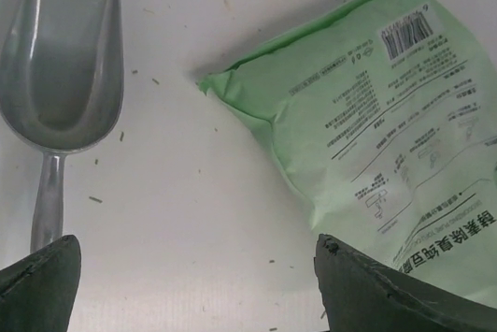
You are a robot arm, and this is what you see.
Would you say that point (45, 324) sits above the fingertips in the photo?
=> No.
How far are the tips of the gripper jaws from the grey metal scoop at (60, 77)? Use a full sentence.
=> The gap from the gripper tips to the grey metal scoop is around 21.1cm.
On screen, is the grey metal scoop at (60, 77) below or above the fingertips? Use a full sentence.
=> In the camera image, the grey metal scoop at (60, 77) is above the fingertips.
